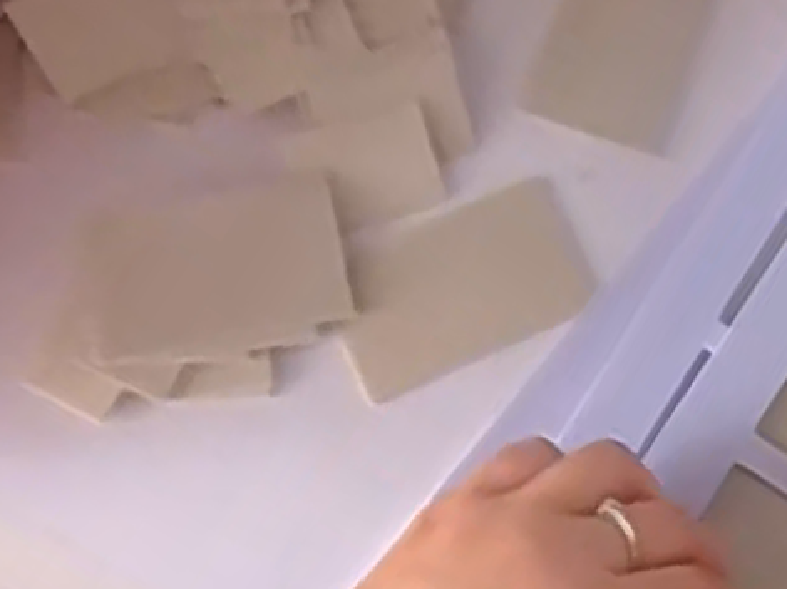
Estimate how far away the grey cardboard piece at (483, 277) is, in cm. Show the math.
Edge pixels: (341, 337), (574, 233)
Actual size ≈ 9.0 cm
Size in pixels = √((574 − 341)² + (337 − 233)²) = 255 px
Focal length ≈ 1320 px
Distance = focal length × actual size ÷ size in pixels = 1320 × 9.0 ÷ 255 = 46.6 cm
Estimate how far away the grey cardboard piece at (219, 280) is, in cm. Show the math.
Edge pixels: (88, 303), (342, 247)
Actual size ≈ 9.3 cm
Size in pixels = √((342 − 88)² + (303 − 247)²) = 260 px
Distance = focal length × actual size ÷ size in pixels = 1320 × 9.3 ÷ 260 = 47.2 cm
